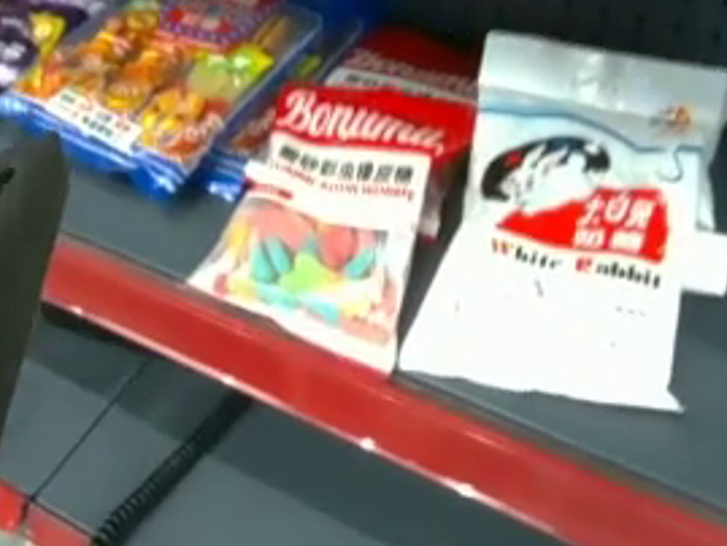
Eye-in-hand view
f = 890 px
Can you tell how far the white bag seen at x=595, y=222 is from the camera?
Options: 48.5 centimetres | 24.0 centimetres
=> 48.5 centimetres
What depth would a depth sensor at the camera report for pixel x=714, y=320?
Options: 49.2 centimetres | 23.9 centimetres | 5.6 centimetres | 11.6 centimetres
=> 49.2 centimetres
Guess how far pixel x=698, y=182 is from the lens.
Options: 33.7 centimetres | 75.5 centimetres | 50.4 centimetres | 22.5 centimetres
=> 50.4 centimetres
camera to pixel x=674, y=182 distance pls
Options: 49.4 centimetres | 96.2 centimetres | 187.5 centimetres | 25.3 centimetres
=> 49.4 centimetres
camera to pixel x=377, y=166 distance pls
Options: 51.3 centimetres | 98.9 centimetres
=> 51.3 centimetres
